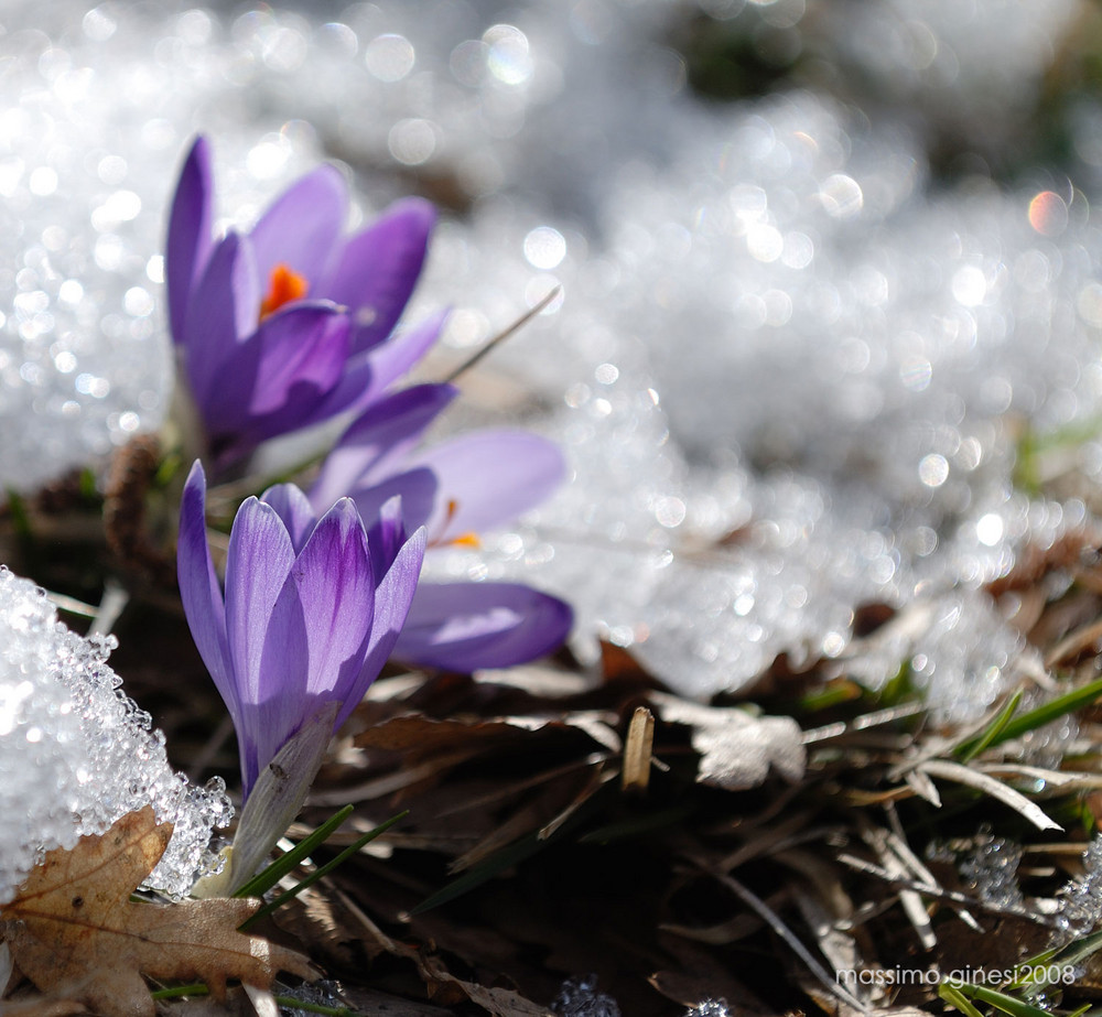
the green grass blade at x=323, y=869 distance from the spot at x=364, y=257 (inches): 4
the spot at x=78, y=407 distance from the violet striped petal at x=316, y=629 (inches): 4
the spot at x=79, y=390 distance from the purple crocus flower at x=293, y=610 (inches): 4
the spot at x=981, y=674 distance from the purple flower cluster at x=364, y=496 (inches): 5
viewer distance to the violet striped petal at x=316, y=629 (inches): 7
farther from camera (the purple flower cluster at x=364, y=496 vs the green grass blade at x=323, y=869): purple flower cluster
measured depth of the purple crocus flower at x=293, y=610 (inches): 7
